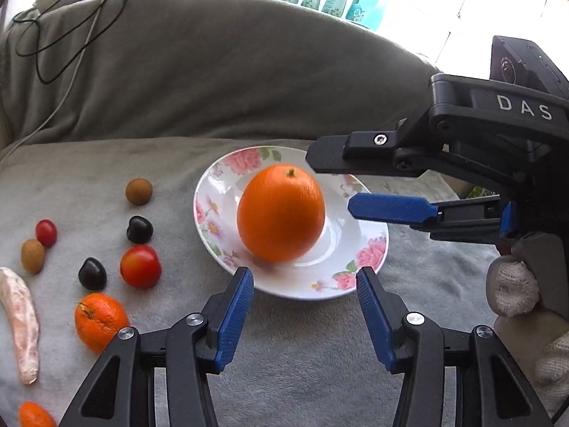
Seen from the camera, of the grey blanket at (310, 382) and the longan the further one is the longan.
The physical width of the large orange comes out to 2.3 inches.
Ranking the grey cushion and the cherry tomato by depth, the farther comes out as the grey cushion.
